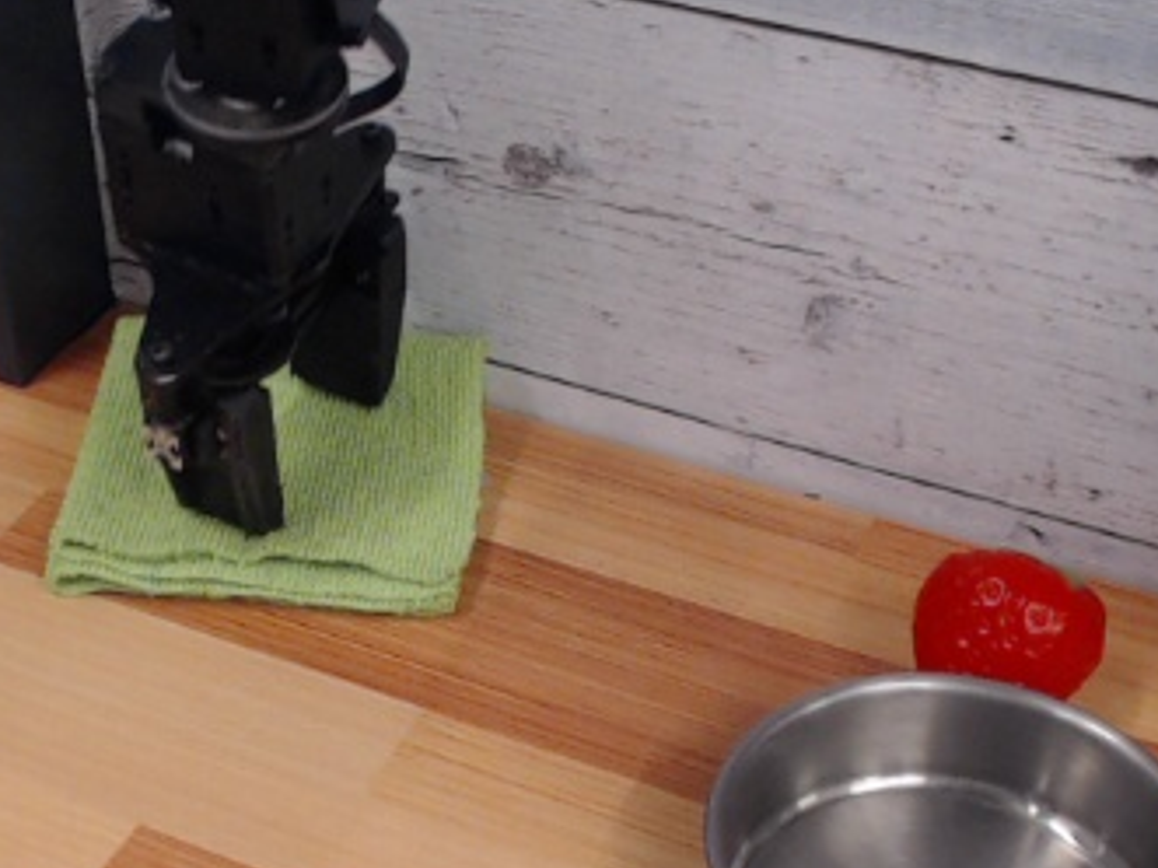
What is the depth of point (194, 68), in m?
0.448
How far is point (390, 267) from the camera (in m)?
0.524
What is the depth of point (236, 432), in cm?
48.6
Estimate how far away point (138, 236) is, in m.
0.494
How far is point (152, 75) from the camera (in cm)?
46.2
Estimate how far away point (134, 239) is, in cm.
49.5
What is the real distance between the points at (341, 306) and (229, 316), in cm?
6.7
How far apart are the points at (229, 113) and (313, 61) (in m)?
0.021
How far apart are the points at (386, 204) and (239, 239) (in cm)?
6.6
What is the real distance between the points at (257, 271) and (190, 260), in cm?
1.9
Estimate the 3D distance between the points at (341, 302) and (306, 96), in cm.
9.6
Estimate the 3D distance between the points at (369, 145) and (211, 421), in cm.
8.5
